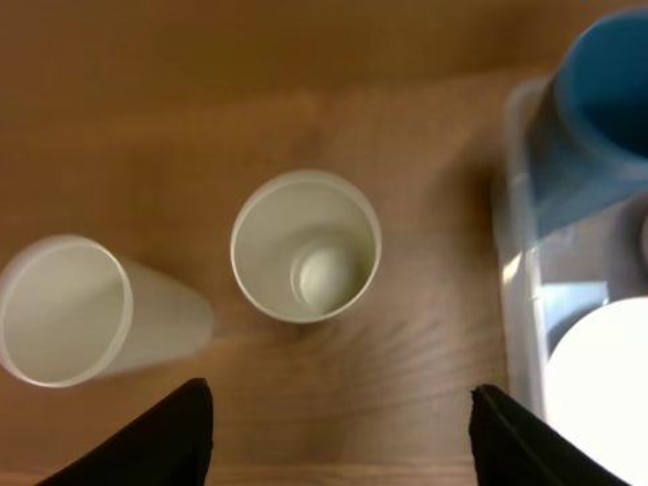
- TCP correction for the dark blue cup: Right 18.4 cm, up 2.6 cm.
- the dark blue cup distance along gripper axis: 21.1 cm.
